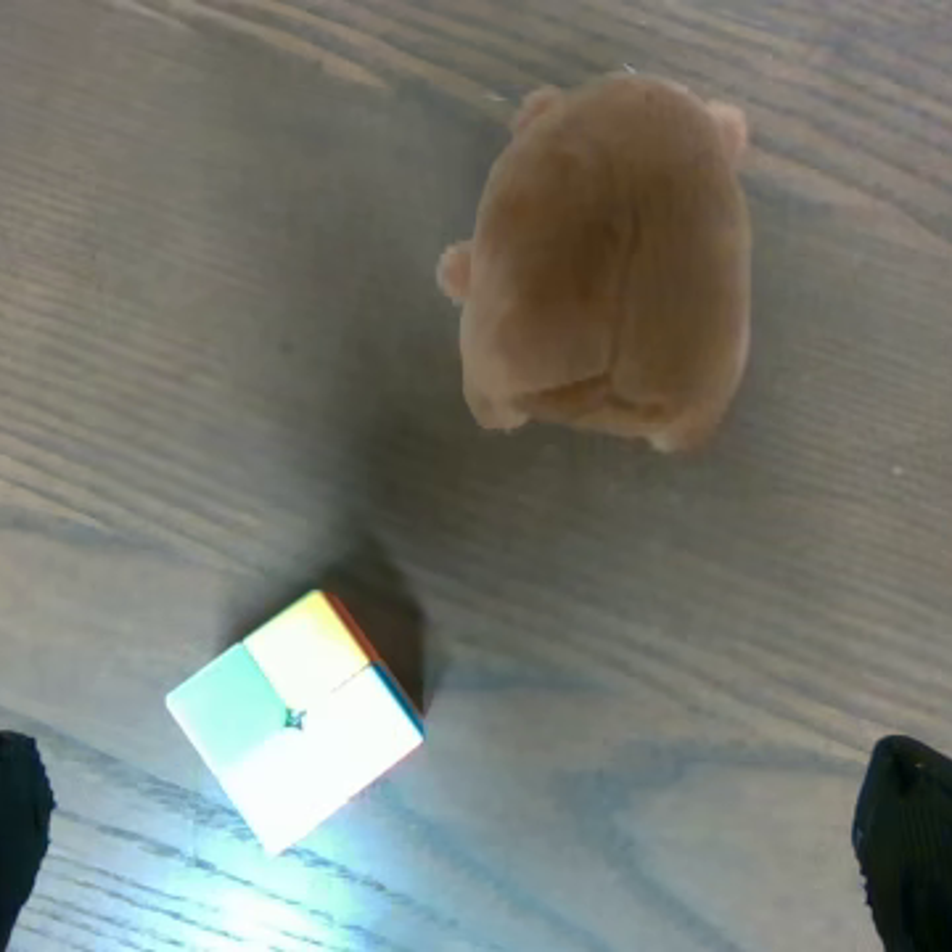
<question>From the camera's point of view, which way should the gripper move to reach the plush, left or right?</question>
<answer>right</answer>
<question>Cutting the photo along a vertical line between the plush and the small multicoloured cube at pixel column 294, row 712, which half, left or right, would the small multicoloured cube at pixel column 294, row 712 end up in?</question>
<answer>left</answer>
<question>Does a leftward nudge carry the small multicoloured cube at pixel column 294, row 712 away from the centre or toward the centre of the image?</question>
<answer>away from the centre</answer>
